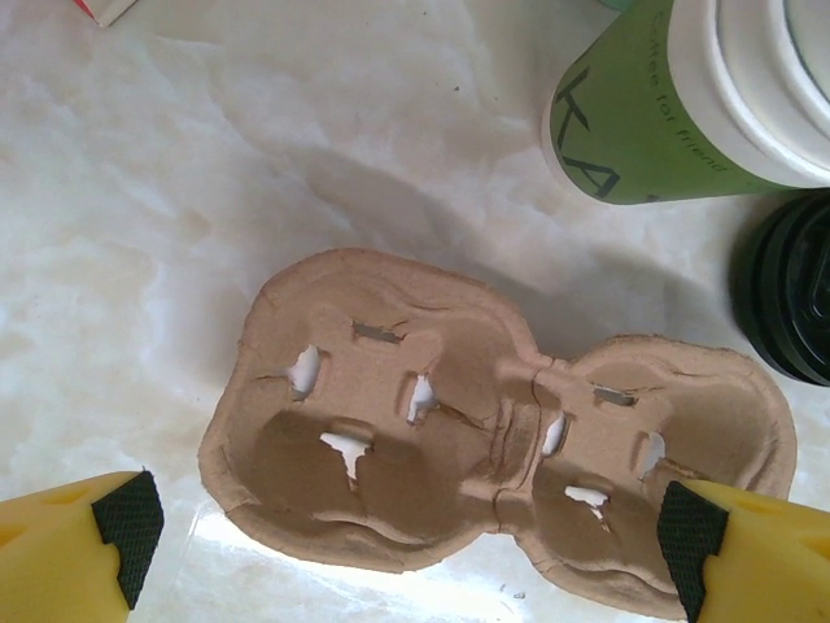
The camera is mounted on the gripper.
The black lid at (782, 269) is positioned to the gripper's right.
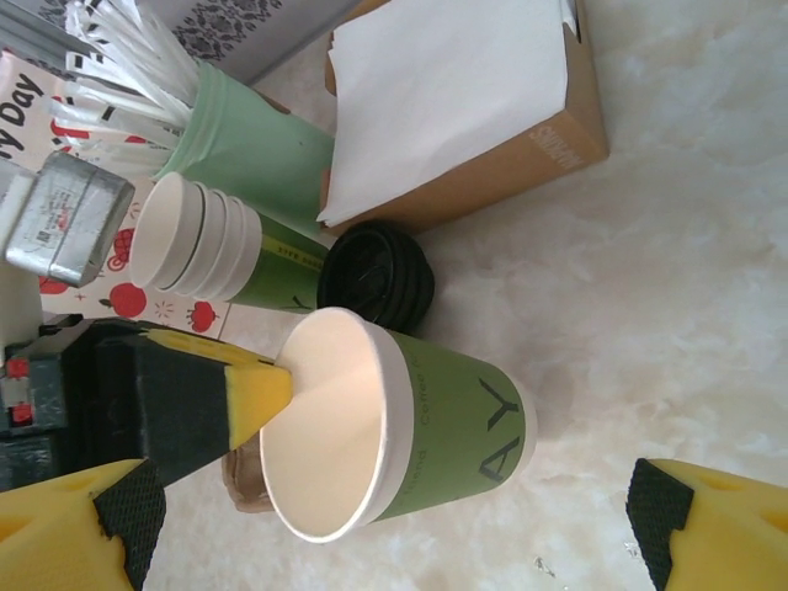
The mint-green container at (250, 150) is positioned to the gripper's left.
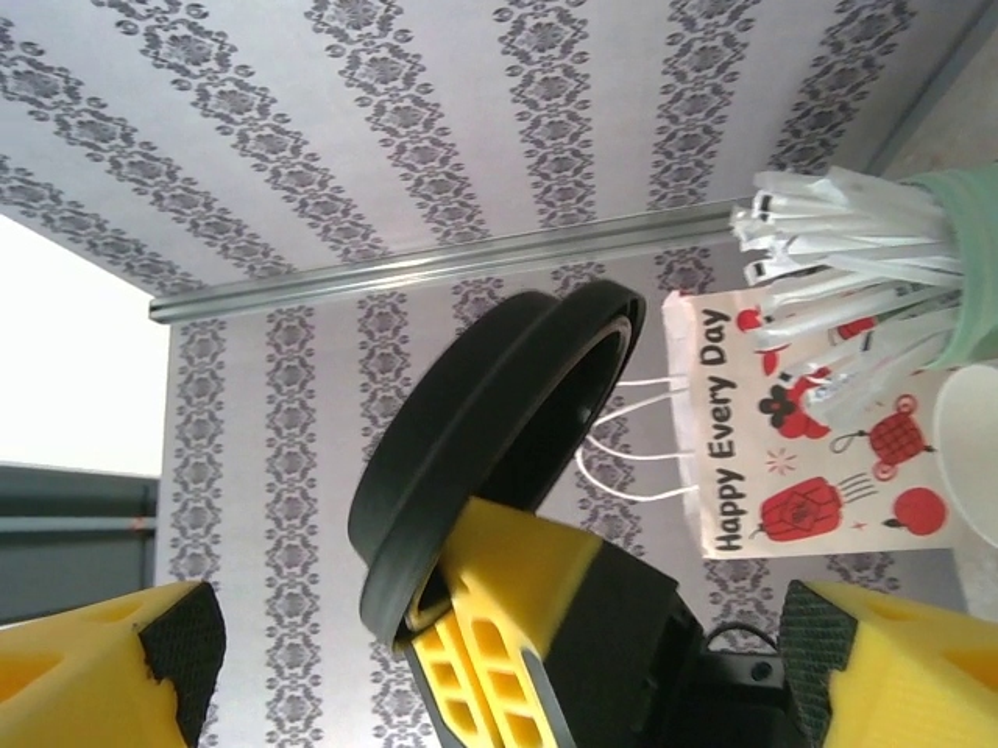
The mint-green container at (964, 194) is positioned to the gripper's right.
